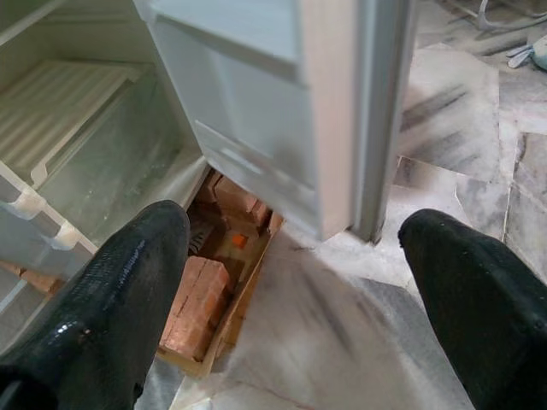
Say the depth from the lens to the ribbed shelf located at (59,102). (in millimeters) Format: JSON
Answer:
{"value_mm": 719}
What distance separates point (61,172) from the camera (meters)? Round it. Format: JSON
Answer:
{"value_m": 0.59}
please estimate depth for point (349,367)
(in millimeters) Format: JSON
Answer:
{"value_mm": 778}
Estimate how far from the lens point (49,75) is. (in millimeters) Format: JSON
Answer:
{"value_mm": 785}
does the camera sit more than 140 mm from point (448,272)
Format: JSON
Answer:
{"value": false}
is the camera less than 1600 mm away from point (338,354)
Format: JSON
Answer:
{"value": true}
